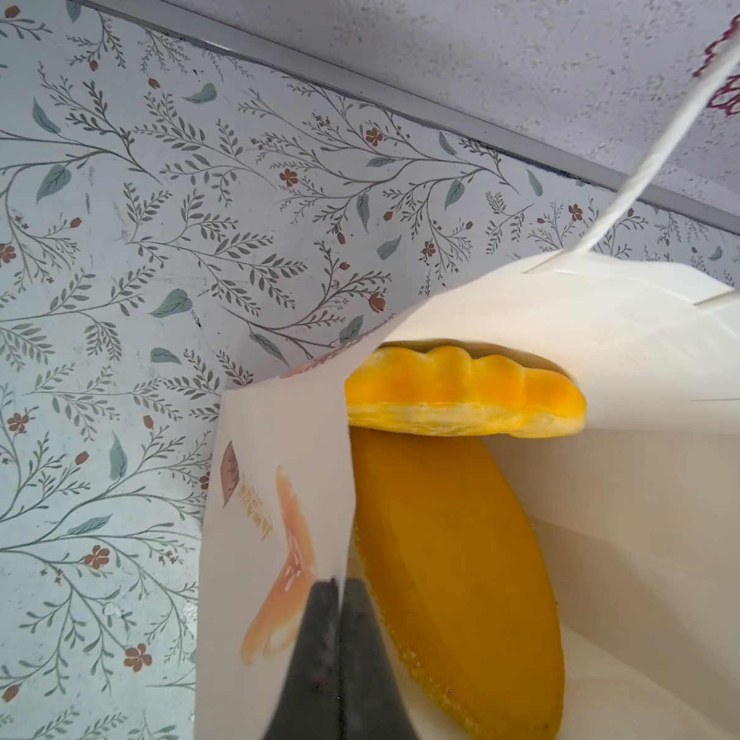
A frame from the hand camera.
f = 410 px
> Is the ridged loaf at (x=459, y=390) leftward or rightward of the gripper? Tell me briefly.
The answer is right.
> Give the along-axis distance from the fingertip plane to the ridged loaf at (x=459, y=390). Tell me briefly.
Looks like 0.084 m.
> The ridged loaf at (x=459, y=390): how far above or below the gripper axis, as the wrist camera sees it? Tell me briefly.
That's 0.004 m up, gripper frame.
